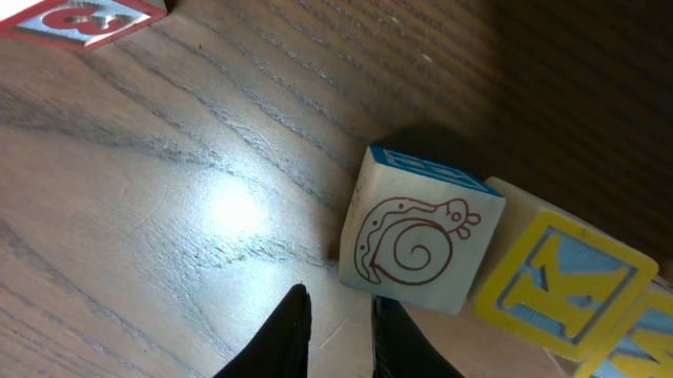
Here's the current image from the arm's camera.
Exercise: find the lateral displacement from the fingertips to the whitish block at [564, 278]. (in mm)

51 millimeters right

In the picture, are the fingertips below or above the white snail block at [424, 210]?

Below

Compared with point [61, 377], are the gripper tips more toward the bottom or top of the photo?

Top

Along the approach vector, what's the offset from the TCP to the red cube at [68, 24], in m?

0.019 meters

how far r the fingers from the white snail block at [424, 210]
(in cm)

4.1 centimeters

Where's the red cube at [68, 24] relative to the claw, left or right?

Left

